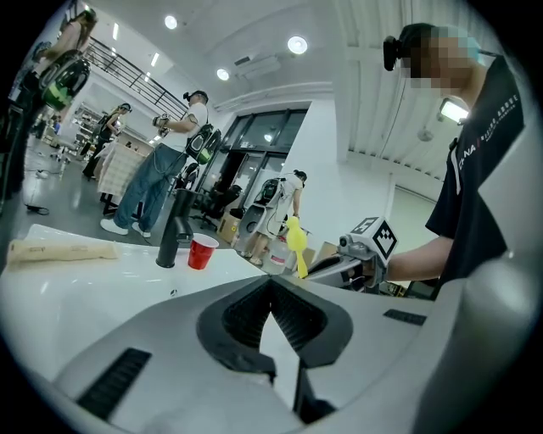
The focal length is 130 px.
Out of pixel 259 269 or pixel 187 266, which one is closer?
pixel 187 266

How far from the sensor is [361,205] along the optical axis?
2100 mm

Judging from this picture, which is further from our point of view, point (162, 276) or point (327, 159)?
point (327, 159)

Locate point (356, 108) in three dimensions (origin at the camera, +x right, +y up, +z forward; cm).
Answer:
(128.4, 158.0, 136.1)

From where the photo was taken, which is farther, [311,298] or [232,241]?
[232,241]

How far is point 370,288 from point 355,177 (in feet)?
8.912

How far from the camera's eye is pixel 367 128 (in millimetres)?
1604

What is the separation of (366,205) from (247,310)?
269.5 centimetres

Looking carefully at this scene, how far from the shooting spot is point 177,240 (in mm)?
178

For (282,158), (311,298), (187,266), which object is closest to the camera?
(311,298)

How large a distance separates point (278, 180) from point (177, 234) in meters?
1.521

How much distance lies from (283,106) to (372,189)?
12.808 feet

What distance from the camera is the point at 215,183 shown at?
404.0 centimetres

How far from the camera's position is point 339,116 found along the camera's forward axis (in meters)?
1.484

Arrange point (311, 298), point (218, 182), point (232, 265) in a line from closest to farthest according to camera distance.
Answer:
point (311, 298) < point (232, 265) < point (218, 182)

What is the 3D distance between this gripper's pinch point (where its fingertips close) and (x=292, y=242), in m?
0.094

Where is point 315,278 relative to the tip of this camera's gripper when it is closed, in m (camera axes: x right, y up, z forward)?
(0.062, -0.047, 0.071)

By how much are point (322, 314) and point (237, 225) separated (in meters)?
2.275

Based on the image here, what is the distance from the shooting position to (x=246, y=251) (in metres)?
1.930

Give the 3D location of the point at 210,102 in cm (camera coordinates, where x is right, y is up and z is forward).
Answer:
(-264.6, 495.0, 433.2)

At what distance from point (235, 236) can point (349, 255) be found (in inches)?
82.40

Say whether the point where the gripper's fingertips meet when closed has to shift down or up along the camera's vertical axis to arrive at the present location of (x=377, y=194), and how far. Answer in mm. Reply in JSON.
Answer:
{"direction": "up", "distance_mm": 420}

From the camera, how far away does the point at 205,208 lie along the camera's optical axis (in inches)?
97.92

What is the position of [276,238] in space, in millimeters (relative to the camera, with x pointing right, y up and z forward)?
(84, -362, 1851)

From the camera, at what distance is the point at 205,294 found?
0.066 m

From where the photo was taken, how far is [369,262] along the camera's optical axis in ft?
0.570

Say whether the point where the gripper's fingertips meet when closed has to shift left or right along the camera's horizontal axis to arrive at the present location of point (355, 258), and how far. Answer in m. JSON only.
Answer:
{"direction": "right", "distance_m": 0.137}
